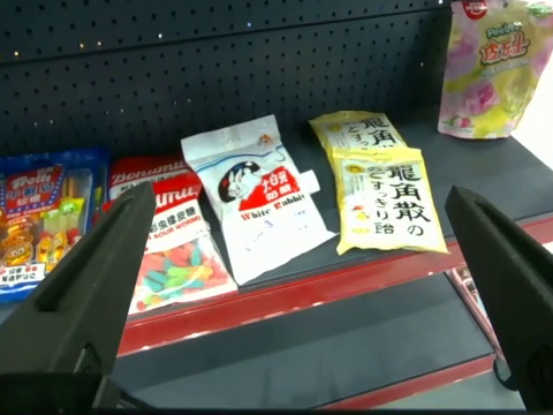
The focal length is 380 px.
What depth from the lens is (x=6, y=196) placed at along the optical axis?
494 mm

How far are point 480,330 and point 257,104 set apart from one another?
26.15 inches

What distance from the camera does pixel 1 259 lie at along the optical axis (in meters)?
0.43

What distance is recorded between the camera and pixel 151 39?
500 millimetres

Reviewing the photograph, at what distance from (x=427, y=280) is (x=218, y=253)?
616 mm

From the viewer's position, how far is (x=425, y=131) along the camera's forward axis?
64.6cm

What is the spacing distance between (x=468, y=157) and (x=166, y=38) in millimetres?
483

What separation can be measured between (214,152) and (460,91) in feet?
1.30

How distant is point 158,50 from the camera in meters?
0.51

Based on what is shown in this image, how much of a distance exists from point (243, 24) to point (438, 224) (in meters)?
0.37

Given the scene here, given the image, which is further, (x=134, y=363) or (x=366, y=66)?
(x=134, y=363)

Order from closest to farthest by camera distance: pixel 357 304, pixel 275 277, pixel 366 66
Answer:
pixel 275 277 < pixel 366 66 < pixel 357 304

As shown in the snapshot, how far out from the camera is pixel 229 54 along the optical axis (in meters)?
0.54

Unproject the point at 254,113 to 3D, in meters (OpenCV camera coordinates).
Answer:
(-0.036, -0.152, 0.620)

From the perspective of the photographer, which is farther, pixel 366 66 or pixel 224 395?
pixel 224 395

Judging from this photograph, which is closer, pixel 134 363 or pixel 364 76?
pixel 364 76

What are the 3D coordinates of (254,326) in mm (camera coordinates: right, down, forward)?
(-48, 258, 813)

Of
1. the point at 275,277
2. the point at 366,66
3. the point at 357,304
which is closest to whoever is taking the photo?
the point at 275,277

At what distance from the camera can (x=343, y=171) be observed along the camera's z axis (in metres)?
0.55

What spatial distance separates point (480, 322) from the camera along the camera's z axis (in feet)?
2.68

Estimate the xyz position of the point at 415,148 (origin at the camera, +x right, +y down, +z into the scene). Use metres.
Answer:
(0.225, -0.095, 0.618)

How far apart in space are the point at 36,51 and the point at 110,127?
13.1 cm

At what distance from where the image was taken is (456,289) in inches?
34.08
